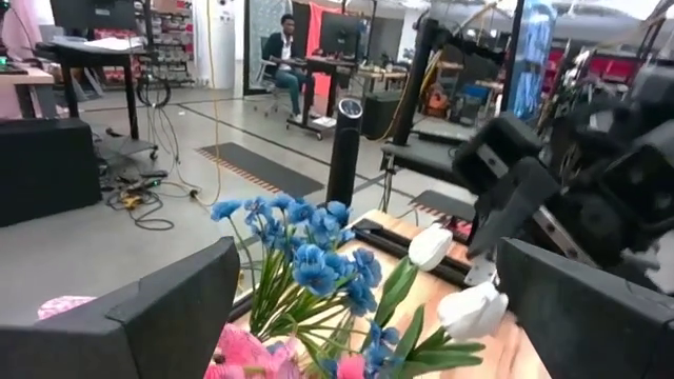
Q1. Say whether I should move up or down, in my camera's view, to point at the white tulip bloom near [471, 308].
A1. Down

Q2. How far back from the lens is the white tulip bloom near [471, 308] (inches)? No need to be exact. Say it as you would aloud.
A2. Ten inches

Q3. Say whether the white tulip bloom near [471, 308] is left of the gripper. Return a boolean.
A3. False

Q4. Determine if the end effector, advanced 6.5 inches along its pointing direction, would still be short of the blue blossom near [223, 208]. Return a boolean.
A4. True

